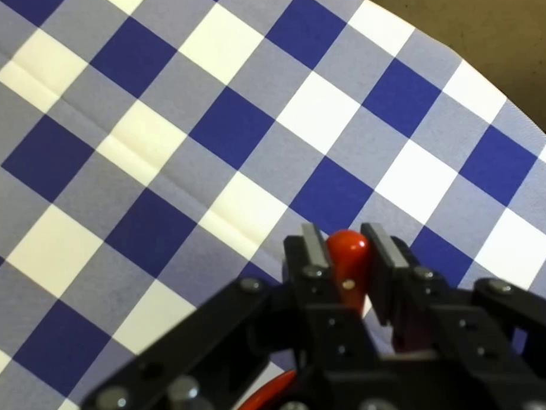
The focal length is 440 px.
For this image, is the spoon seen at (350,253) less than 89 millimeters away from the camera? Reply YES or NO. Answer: NO
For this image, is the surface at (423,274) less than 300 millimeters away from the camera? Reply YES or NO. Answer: YES
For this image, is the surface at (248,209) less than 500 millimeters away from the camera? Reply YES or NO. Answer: YES
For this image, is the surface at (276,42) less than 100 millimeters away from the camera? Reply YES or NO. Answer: NO
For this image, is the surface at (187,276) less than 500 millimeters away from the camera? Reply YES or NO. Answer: YES
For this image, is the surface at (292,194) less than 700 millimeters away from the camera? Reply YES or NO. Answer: YES
